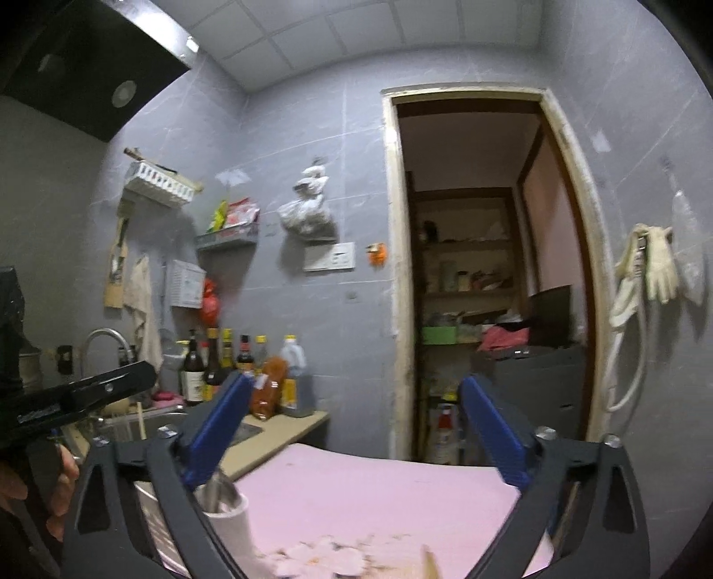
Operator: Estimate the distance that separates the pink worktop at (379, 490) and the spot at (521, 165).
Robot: 2.12 meters.
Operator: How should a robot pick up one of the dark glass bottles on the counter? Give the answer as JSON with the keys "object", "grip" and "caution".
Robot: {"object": "dark glass bottle", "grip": "close the padded jaws gently around the body and keep it upright", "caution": "avoid knocking the neighbouring bottles, as glass can break"}
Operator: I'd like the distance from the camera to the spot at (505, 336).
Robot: 1.58 meters.
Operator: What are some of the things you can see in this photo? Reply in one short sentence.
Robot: I can see a pink tabletop, bottles on a counter, a sink tap, wall-mounted baskets, a doorway, shelves and the blue-padded gripper jaws.
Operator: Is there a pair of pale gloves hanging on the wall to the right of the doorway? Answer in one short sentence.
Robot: Yes, pale gloves are hanging on the wall to the right of the doorway.
